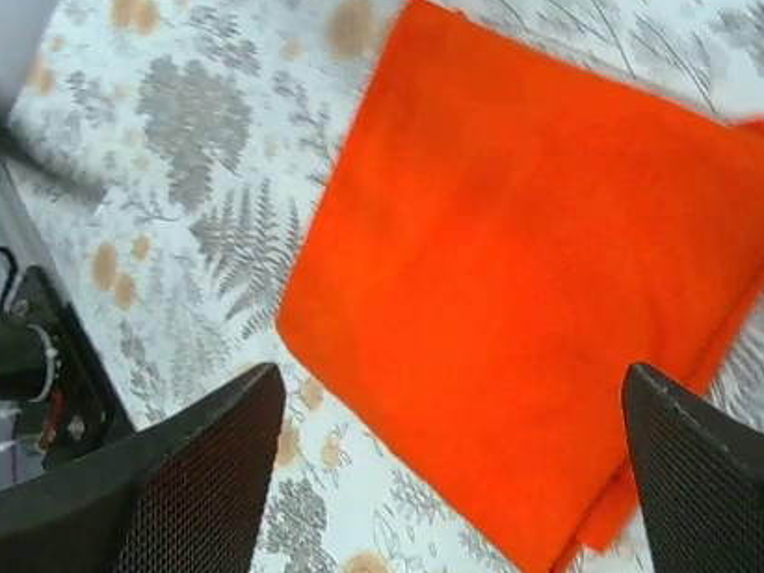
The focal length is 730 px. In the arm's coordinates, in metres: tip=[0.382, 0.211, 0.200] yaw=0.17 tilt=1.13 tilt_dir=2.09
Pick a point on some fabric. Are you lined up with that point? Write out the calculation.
Fabric: pixel (504, 252)
Where the gripper would land, going straight down: (722, 384)
Offset right in the picture ≈ -0.086 m
Offset up in the picture ≈ 0.059 m
Picture right, in the arm's axes = (cos(yaw), sin(yaw)) = (cos(0.17), sin(0.17)) = (0.986, 0.169)
Picture up, in the arm's axes = (-sin(yaw), cos(yaw)) = (-0.169, 0.986)
Move = offset right × picture right + offset up × picture up = -0.086 × (0.986, 0.169) + 0.059 × (-0.169, 0.986) = (-0.095, 0.044) m
New position = tip + move = (0.382, 0.211) + (-0.095, 0.044) = (0.287, 0.255) m
Distance to move = √((-0.095)² + 0.044²) = 0.105 m
Lined up (within 0.02 m)? 0.105 ≥ 0.02, so no
